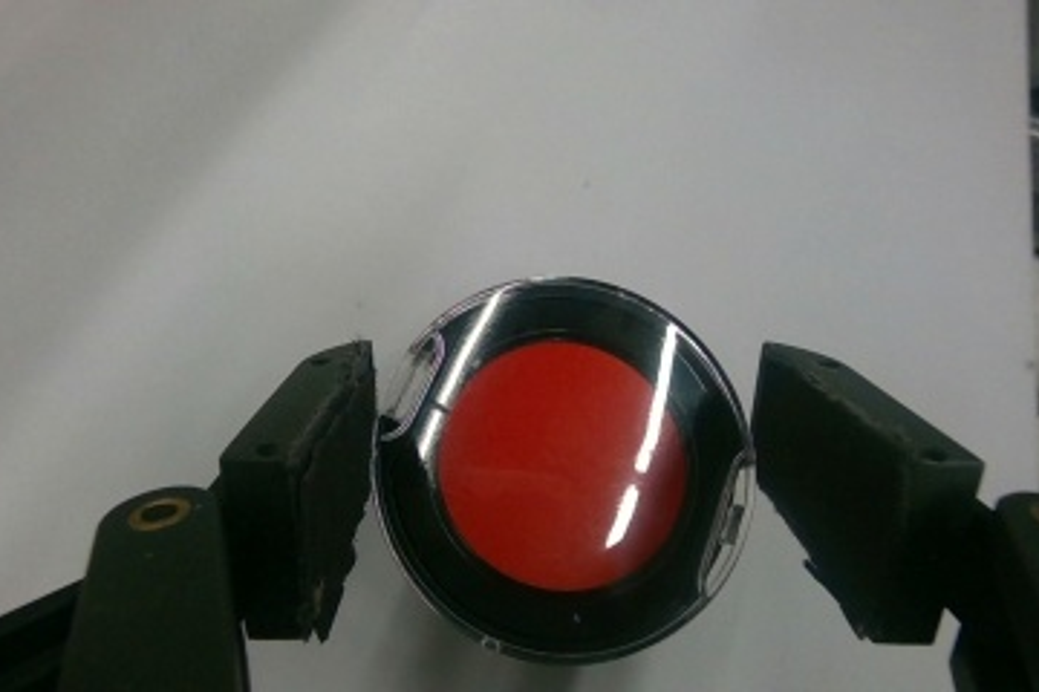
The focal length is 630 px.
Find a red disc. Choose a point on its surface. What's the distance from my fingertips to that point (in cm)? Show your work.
Where the fingertips would meet: at (564, 387), depth ~ 11.4 cm
Red disc: at (558, 445), depth ~ 8.5 cm
Ahead = object depth - fingertip depth = 8.5 - 11.4 = -2.9 cm
Right of the fingertips ~ -0.3 cm
Down from the fingertips ~ 0.6 cm
Straight-line distance = sqrt(ahead**2 + right**2 + down**2) = sqrt((-2.9)**2 + (-0.3)**2 + 0.6**2) = 3.0 cm
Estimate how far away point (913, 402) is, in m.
0.16
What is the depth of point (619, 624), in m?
0.08
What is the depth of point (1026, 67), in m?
0.22
